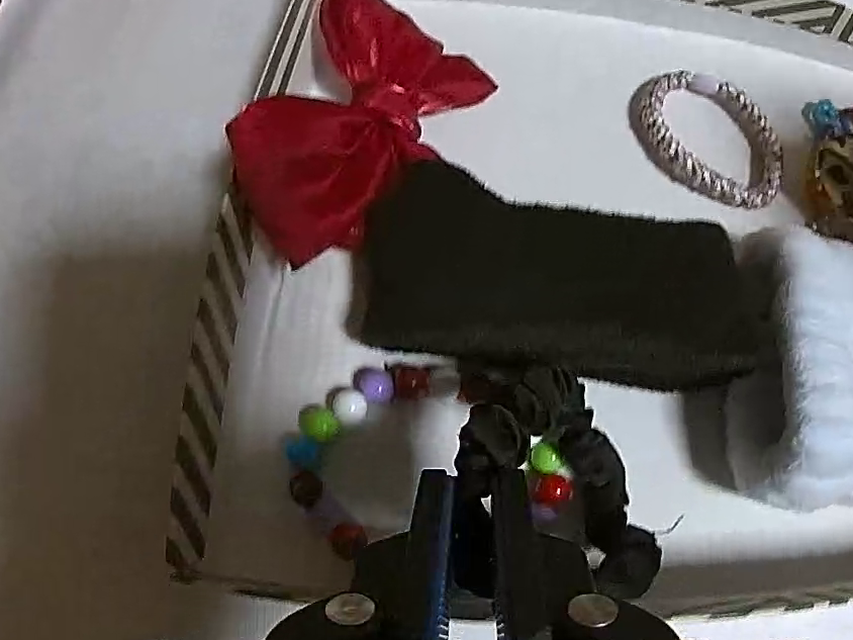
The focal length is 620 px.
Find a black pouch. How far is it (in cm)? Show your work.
Position in the image: (631, 300)
Edges: (363, 247), (746, 306)
Apparent size = √((746 − 363)² + (306 − 247)²) = 388 px
Real size ≈ 10.6 cm
Distance from the camera = focal length × real size / apparent size = 620 × 10.6 / 388 = 16.9 cm
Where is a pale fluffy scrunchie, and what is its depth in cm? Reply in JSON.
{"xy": [811, 424], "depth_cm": 13.8}
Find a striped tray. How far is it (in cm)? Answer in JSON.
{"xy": [518, 3], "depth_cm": 23.2}
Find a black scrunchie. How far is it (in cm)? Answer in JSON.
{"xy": [518, 405], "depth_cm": 14.3}
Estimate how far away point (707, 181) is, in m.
0.202
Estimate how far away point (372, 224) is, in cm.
16.8
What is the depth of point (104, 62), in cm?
22.1
